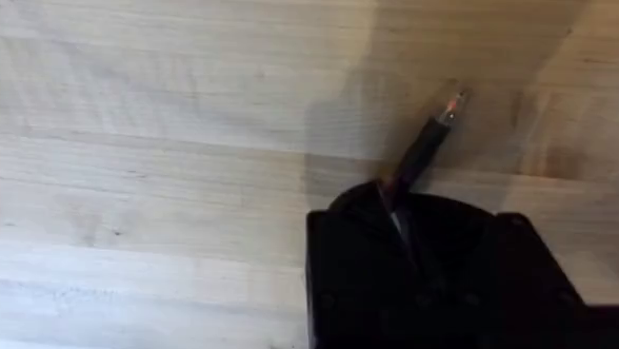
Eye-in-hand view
In this image, the depth of pixel 528,34 is roughly 15 cm.
The camera is separated from pixel 183,158 by 20 cm.
Pixel 585,103 lies at roughly 17 cm from the camera.
The scene depth at pixel 132,0 is 15 cm.
In the depth comparison of pixel 173,334 and pixel 117,167, the closer one is pixel 117,167.
